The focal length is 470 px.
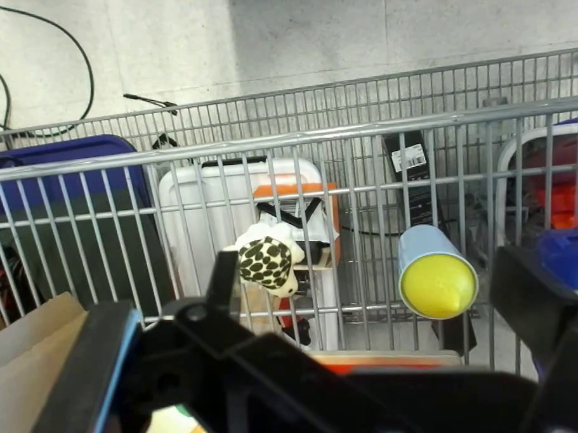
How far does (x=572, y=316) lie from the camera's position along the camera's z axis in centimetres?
12.2

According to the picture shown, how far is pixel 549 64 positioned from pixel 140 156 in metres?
0.85

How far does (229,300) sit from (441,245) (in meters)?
0.21

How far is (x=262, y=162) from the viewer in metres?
0.79

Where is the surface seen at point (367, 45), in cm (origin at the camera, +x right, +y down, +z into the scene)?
(16.4, -35.9, 97.7)

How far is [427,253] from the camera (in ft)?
0.97

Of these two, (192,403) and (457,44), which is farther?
(457,44)

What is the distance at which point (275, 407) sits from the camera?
85 mm

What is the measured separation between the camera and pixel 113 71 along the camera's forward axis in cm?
106.8

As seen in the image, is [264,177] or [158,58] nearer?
[264,177]

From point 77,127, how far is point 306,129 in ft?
1.81

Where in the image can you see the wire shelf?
(259, 142)

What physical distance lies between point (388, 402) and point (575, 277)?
238 millimetres

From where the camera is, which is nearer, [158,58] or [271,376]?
[271,376]

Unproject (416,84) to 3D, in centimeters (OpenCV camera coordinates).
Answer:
(26.1, -27.2, 95.6)

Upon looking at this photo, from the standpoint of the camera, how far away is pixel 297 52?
3.277 feet

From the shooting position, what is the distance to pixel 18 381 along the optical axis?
369 mm

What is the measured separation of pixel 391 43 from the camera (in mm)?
969
